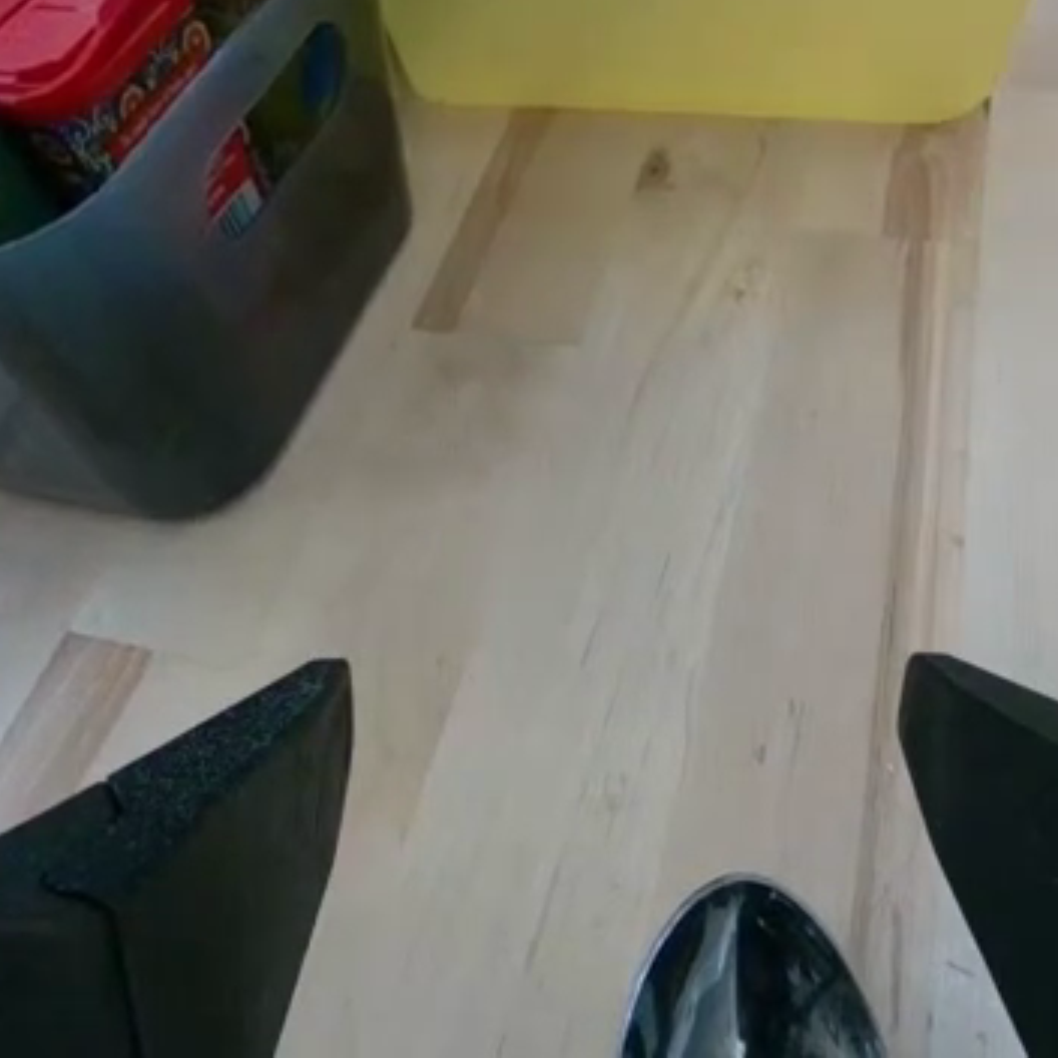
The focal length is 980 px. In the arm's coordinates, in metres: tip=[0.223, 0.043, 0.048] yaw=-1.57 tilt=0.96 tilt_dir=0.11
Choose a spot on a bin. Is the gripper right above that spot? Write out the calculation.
Bin: pixel (88, 365)
Going straight down, the gripper lands at: (659, 859)
Error right in the picture ≈ -0.097 m
Error up in the picture ≈ 0.079 m
Picture right, in the arm's axes = (cos(yaw), sin(yaw)) = (cos(-1.57), sin(-1.57)) = (0.001, -1.000)
Picture up, in the arm's axes = (-sin(yaw), cos(yaw)) = (1.000, 0.001)
Move = error right × picture right + error up × picture up = -0.097 × (0.001, -1.000) + 0.079 × (1.000, 0.001) = (0.079, 0.097) m
New position = tip + move = (0.223, 0.043) + (0.079, 0.097) = (0.302, 0.140) m
Length of the move = √(0.079² + 0.097²) = 0.125 m
Lined up (within 0.02 m)? 0.125 ≥ 0.02, so no
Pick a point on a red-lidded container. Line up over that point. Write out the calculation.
Red-lidded container: pixel (73, 52)
Going straight down, the gripper lands at: (659, 859)
Error right in the picture ≈ -0.091 m
Error up in the picture ≈ 0.119 m
Picture right, in the arm's axes = (cos(yaw), sin(yaw)) = (cos(-1.57), sin(-1.57)) = (0.001, -1.000)
Picture up, in the arm's axes = (-sin(yaw), cos(yaw)) = (1.000, 0.001)
Move = error right × picture right + error up × picture up = -0.091 × (0.001, -1.000) + 0.119 × (1.000, 0.001) = (0.119, 0.091) m
New position = tip + move = (0.223, 0.043) + (0.119, 0.091) = (0.342, 0.134) m
Length of the move = √(0.119² + 0.091²) = 0.150 m
Lined up before the move (within 0.02 m)? 0.150 ≥ 0.02, so no
